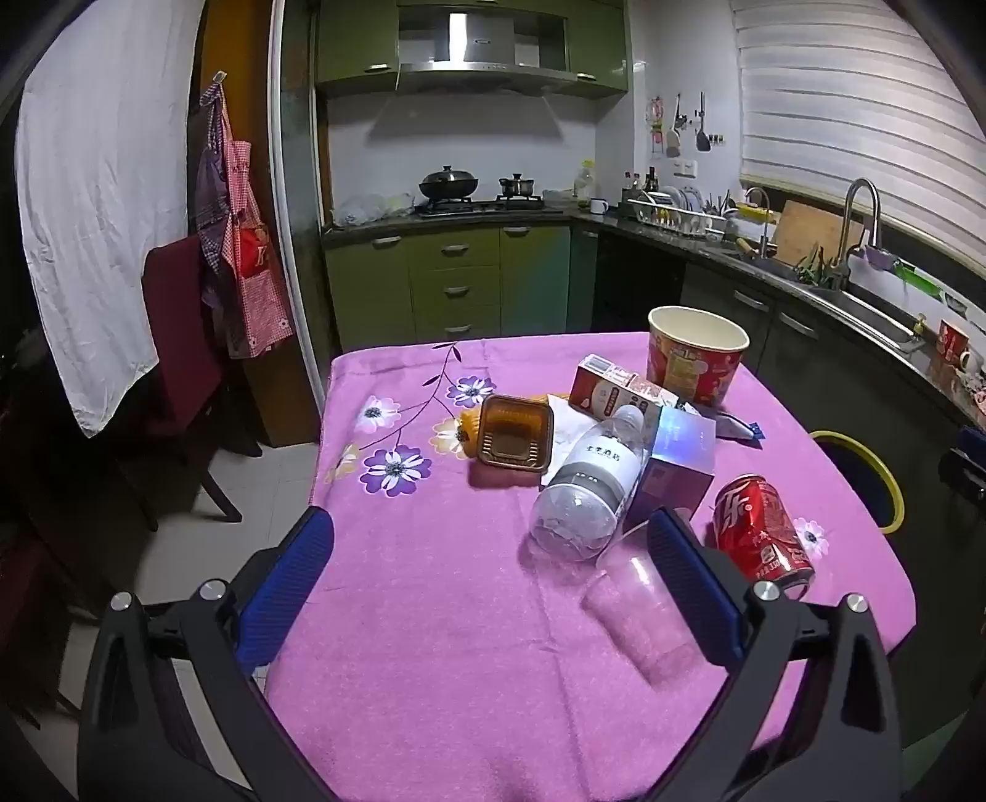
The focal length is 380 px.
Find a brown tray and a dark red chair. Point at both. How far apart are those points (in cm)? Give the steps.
Brown tray: at (514, 435), depth ~ 37.9 cm
Dark red chair: at (179, 345), depth ~ 86.5 cm
Gap across the image ~ 99.7 cm
Depth gap = 86.5 - 37.9 = 48.6 cm
Distance = sqrt(gap across the image**2 + depth gap**2) = sqrt(99.7**2 + 48.6**2) = 110.9 cm
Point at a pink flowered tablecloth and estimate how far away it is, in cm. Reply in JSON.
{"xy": [431, 585], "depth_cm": 26.1}
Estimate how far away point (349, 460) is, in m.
0.38
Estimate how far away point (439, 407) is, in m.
0.46
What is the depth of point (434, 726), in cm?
17.0
